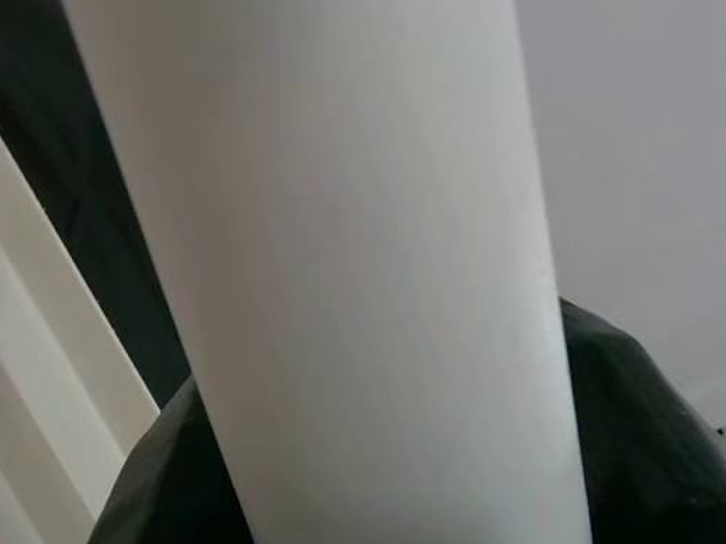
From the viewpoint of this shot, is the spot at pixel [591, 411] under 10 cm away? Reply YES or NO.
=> YES
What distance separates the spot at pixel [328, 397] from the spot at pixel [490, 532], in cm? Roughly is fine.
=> approx. 2 cm
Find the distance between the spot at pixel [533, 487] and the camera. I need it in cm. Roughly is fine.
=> approx. 5 cm
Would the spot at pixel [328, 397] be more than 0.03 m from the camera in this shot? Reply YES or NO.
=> YES
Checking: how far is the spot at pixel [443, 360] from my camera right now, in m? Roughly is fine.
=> approx. 0.05 m
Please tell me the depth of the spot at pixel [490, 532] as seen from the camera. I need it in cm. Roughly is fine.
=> approx. 5 cm
